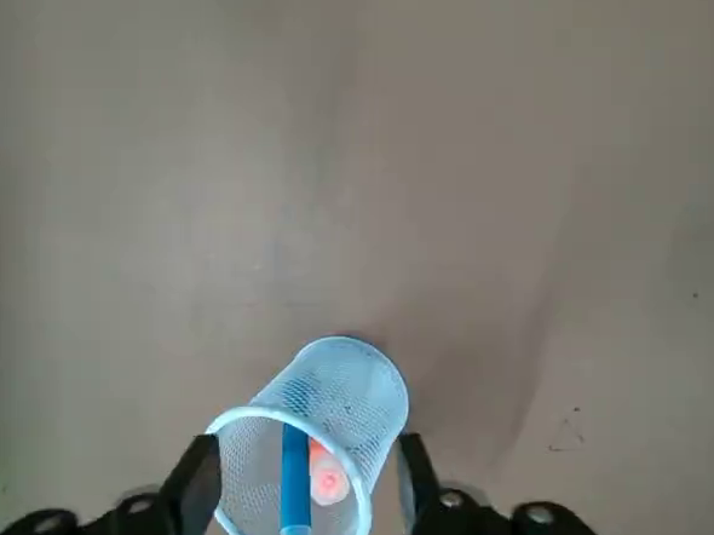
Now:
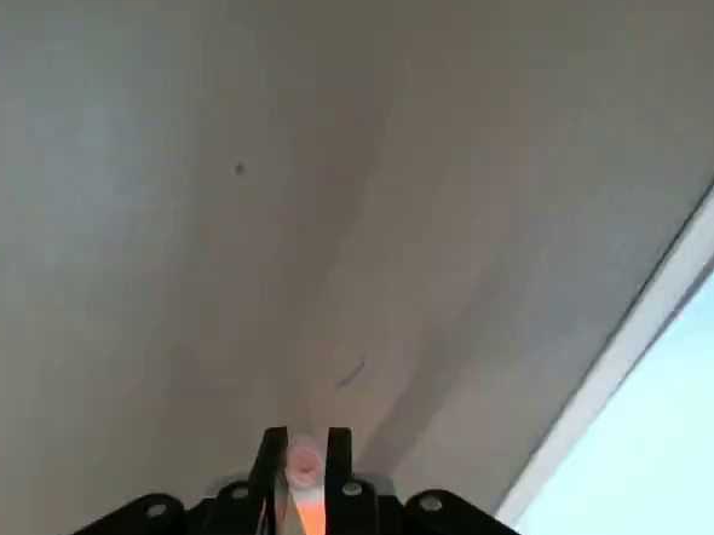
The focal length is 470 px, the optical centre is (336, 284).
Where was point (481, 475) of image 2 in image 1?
out of view
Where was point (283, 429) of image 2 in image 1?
on the gripper
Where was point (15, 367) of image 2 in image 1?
[597, 501]
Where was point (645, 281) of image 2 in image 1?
out of view
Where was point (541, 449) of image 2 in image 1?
out of view
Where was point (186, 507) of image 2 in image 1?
on the gripper
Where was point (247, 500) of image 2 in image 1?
on the gripper
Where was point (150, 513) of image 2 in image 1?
on the gripper
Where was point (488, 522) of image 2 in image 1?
on the gripper
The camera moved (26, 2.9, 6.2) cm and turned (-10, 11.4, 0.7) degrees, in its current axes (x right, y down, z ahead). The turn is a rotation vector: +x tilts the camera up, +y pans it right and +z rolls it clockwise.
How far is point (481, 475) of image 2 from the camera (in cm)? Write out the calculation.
Same point in image 1: out of view, so can't triangulate
Depth ≈ 21.7 cm
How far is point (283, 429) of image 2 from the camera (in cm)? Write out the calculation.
Same point in image 1: it moves with the camera, so can't triangulate
Depth ≈ 14.5 cm
